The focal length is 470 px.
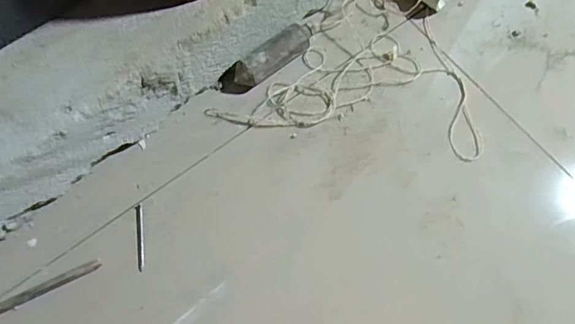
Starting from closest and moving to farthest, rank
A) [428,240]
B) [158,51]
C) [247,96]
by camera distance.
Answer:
1. [158,51]
2. [428,240]
3. [247,96]

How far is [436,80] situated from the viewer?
0.396m

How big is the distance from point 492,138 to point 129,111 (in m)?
0.281

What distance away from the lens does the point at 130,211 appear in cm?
35.1

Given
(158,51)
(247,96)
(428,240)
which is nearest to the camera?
(158,51)

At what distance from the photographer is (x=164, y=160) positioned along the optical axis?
14.51 inches

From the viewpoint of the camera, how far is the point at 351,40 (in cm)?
40.6

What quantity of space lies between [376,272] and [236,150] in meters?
0.141

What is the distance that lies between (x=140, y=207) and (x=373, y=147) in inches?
7.36

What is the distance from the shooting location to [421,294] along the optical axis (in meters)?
0.339

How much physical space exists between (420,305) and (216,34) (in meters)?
0.243

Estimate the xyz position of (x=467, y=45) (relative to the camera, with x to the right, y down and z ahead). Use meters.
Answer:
(0.157, -0.102, 0.409)

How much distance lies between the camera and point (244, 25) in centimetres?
34.9

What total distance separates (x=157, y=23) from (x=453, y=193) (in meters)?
0.253

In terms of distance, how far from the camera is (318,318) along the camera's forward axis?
1.091ft

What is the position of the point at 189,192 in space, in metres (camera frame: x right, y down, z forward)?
(-0.075, 0.023, 0.358)

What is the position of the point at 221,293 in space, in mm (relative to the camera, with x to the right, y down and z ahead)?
(-47, 94, 335)

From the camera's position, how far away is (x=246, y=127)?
1.245 feet

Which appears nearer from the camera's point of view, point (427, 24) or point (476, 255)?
point (476, 255)

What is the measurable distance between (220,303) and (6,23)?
235 millimetres

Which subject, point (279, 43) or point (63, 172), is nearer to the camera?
point (63, 172)

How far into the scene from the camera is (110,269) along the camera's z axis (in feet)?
1.092

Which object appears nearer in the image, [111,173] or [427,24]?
[111,173]
